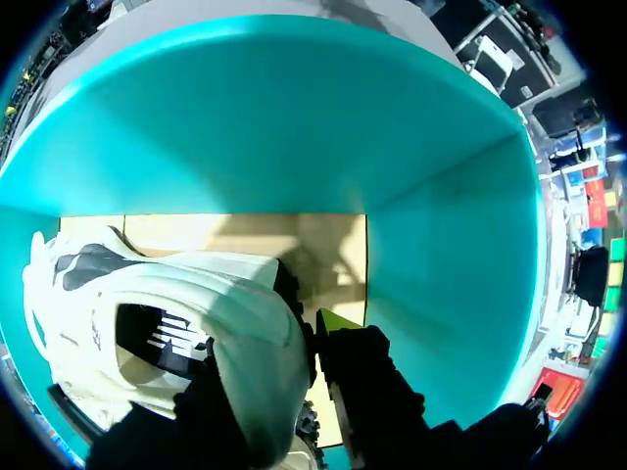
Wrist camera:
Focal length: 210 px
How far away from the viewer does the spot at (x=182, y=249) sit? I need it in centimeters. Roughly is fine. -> 14 centimeters from the camera.
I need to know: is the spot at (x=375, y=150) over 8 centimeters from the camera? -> No
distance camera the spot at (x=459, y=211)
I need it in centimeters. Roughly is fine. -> Close to 7 centimeters.
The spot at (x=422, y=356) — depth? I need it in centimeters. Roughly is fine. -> Approximately 8 centimeters.
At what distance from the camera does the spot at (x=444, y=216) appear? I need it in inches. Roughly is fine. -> 3 inches, roughly.
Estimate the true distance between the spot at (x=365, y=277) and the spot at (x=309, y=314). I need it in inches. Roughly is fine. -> About 2 inches, straight-line.
